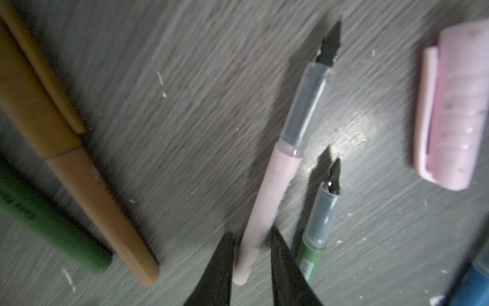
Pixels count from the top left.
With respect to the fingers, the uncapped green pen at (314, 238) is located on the right.
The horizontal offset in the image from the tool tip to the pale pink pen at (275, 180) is 0.4in to the right.
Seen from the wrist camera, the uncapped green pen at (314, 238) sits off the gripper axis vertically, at 0.5in up.
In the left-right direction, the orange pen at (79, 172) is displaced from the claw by 2.8in to the left.
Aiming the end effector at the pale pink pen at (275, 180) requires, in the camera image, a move up.
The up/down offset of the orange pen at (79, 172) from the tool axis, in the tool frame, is 1.8in up.
